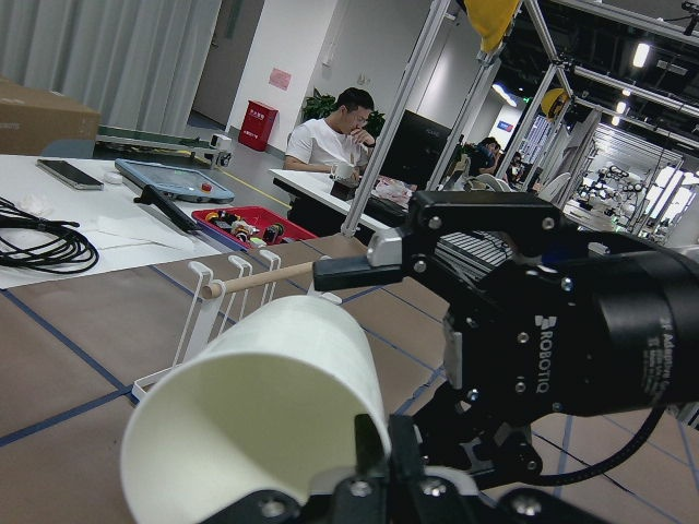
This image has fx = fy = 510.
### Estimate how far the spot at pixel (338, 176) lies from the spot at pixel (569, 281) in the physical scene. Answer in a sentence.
They're about 2.344 m apart.

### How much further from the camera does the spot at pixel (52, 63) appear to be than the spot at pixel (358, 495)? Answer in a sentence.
It's 3.340 m deeper.

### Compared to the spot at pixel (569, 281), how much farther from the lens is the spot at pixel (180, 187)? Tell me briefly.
Estimated 1.209 m.

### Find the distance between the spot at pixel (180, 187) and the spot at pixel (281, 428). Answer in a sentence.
They're about 1.332 m apart.

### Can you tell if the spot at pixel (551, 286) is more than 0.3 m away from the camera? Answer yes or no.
no

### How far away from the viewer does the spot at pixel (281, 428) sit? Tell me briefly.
Around 0.206 m.

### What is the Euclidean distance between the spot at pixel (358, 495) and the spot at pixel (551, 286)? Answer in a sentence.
That's roughly 0.140 m.

